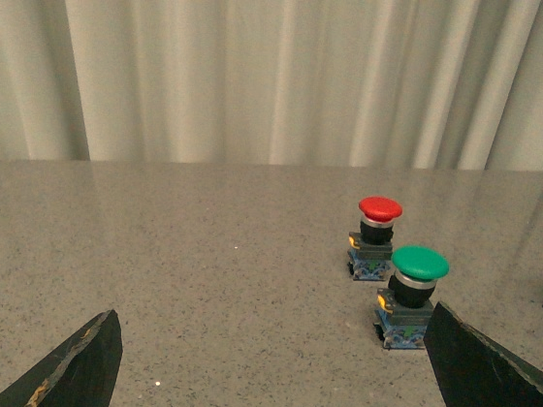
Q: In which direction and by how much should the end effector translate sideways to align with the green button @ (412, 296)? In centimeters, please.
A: right 11.7 cm
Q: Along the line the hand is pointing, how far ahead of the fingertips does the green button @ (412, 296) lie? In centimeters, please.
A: 13.5 cm
